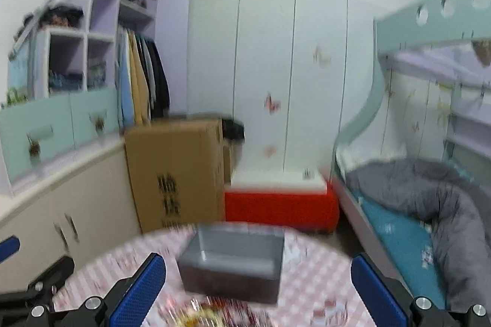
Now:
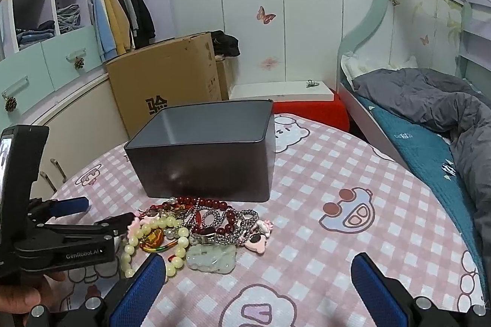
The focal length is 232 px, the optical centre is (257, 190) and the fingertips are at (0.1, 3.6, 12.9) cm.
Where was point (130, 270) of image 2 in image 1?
out of view
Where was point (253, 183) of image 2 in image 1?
[266, 293]
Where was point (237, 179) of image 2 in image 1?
[254, 289]
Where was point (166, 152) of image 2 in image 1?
[207, 271]
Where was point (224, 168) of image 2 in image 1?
[250, 286]
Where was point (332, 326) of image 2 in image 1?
out of view
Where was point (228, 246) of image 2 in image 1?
out of view
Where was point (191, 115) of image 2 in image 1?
[221, 240]
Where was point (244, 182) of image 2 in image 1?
[260, 292]
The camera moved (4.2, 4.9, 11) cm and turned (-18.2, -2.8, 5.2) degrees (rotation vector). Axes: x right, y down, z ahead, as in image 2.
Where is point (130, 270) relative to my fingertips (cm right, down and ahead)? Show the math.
Match in image 1: out of view, so can't triangulate
Estimated depth ≈ 17.2 cm
Right of the camera ≈ -11.2 cm
Down from the camera ≈ 7.0 cm
From the fingertips = (right, down, depth) − fingertips = (-11.2, 7.0, 17.2) − (0.1, 3.6, 12.9) = (-11.3, 3.4, 4.3) cm
Between the fingers? no
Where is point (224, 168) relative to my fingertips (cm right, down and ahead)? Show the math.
Match in image 1: (250, 286)
Lens distortion: small
With the camera's turn undone = (250, 286) rotated by (18.2, 2.8, -5.2) degrees = (266, 207)
Shift in x = 266 − 224 = 42 px
Pixels from centre = 266 − 257 = 9 px
Depth = (focal length × move right − pixels from centre × move ahead) ÷ shift = (232 × 4.2 − 9 × 11) ÷ 42 = (974.4 − 99) ÷ 42 = 875.4 ÷ 42 = 20.8 cm
Right of the camera = (x − centre x) × depth ÷ focal length = (224 − 257) × 20.8 ÷ 232 = -3.0 cm
Down from the camera = (y − centre y) × depth ÷ focal length = (168 − 190) × 20.8 ÷ 232 = -2.0 cm
From the fingertips = (right, down, depth) − fingertips = (-3.0, -2.0, 20.8) − (0.1, 3.6, 12.9) = (-3.1, -5.6, 7.9) cm
Between the fingers? no
